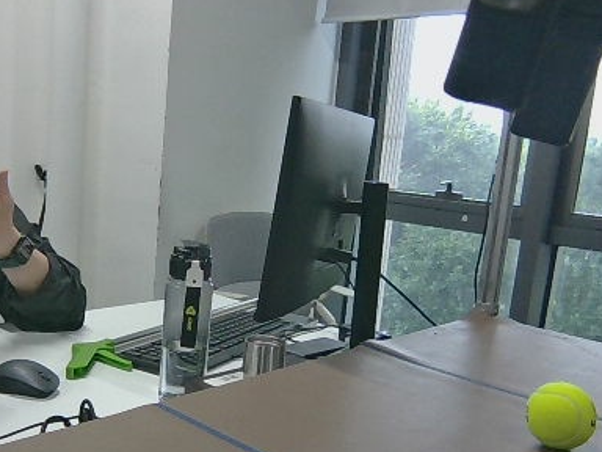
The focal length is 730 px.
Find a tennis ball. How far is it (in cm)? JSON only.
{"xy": [558, 408], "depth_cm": 72.6}
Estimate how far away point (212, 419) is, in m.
0.75
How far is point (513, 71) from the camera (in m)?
0.26
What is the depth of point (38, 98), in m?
2.65
